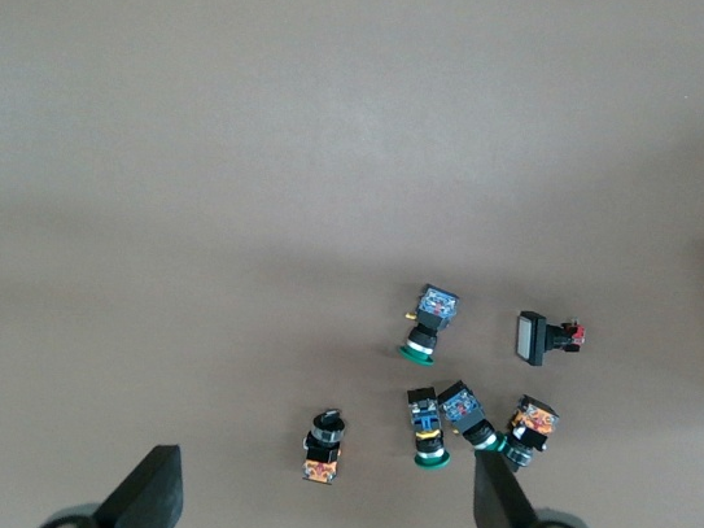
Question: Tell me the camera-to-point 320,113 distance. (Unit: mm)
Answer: 511

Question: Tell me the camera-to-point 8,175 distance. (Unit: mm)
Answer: 542

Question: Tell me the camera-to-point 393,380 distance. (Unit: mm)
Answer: 545

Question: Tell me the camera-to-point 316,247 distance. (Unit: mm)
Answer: 530

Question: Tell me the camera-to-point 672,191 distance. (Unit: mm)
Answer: 496

